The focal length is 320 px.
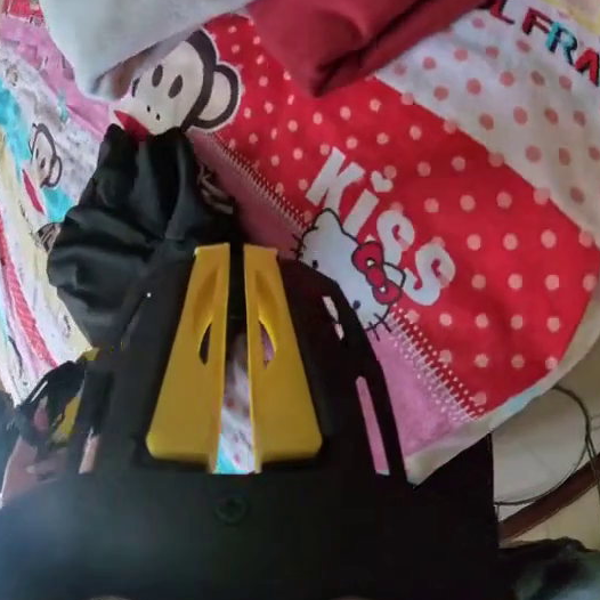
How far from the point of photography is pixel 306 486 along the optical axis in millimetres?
53

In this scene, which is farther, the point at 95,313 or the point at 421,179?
the point at 95,313

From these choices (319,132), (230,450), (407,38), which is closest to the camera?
(407,38)

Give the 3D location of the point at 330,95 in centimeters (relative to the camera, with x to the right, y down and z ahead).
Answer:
(2.5, -13.0, 18.1)

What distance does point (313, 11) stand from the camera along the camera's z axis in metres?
0.128

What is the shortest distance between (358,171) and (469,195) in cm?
6.6

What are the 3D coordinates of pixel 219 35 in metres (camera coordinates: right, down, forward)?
(-0.059, -0.225, 0.208)

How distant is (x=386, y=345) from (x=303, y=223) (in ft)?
0.312

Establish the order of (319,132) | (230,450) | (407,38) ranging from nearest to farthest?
(407,38)
(319,132)
(230,450)

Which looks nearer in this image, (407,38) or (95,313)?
(407,38)

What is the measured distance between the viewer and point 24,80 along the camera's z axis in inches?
17.33

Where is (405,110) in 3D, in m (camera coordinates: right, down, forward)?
(0.065, -0.106, 0.161)

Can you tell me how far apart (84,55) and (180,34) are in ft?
0.207

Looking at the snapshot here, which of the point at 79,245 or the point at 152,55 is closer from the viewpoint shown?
the point at 152,55

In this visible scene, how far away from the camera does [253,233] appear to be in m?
0.237

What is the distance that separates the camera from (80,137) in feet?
1.135

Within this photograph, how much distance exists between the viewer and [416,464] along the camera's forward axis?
0.624ft

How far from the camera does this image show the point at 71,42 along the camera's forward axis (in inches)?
4.74

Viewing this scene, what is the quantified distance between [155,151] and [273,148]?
0.106 m

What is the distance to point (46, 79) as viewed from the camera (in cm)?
37.5

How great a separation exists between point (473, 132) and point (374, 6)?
83 mm

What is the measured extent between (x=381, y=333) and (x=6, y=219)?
875mm

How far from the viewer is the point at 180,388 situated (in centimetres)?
6.9
